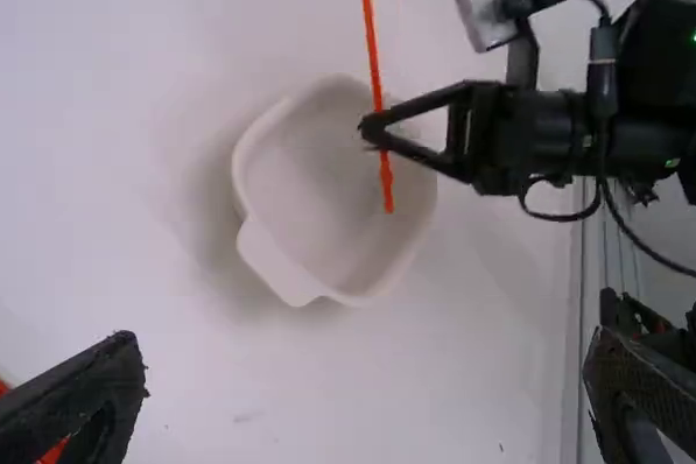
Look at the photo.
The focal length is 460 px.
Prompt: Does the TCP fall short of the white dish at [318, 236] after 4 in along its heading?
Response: yes

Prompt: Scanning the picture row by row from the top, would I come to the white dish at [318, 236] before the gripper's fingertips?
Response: yes

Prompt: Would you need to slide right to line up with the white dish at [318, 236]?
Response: no

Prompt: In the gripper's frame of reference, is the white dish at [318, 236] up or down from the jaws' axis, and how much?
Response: down by 4.3 in

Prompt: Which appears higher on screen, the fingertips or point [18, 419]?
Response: the fingertips

